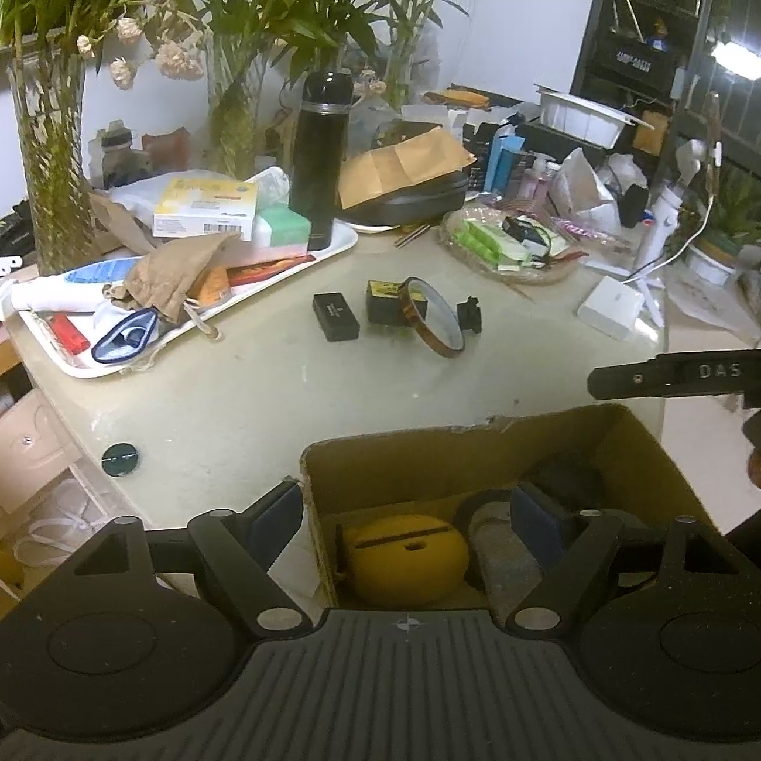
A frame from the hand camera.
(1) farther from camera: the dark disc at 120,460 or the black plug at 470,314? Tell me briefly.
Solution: That's the black plug.
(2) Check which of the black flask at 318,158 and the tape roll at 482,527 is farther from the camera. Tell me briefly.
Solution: The black flask is more distant.
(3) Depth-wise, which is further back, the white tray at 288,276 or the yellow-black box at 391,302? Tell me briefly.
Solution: the white tray
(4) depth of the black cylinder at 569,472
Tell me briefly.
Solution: About 293mm from the camera.
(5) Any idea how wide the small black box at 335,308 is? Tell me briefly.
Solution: 36mm
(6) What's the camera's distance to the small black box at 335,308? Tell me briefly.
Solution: That's 435mm.
